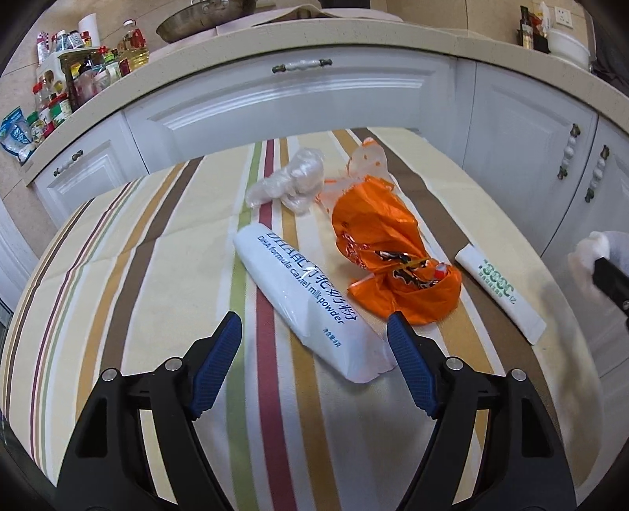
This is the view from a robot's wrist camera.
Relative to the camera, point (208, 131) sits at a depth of 43 centimeters.
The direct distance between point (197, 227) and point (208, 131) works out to 33 centimeters.
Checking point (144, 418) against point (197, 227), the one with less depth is point (144, 418).
